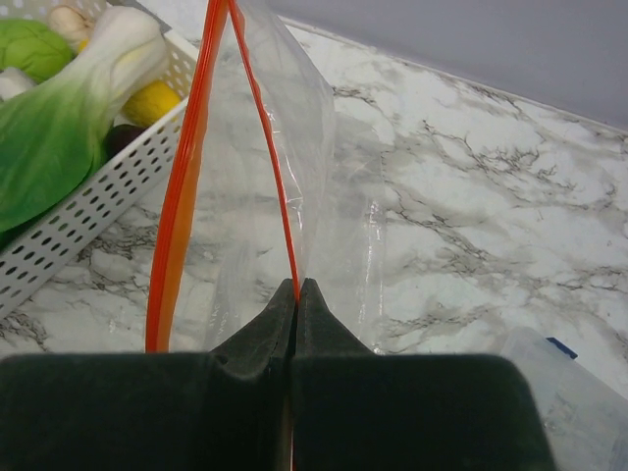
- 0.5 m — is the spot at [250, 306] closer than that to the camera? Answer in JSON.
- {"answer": true}
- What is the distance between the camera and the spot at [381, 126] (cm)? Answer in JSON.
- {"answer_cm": 43.9}
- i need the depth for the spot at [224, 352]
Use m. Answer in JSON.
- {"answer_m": 0.079}
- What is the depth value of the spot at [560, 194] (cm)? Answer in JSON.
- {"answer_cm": 44.9}
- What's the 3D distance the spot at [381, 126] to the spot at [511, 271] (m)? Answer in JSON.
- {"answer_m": 0.212}
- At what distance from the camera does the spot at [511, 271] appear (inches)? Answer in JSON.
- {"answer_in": 15.9}
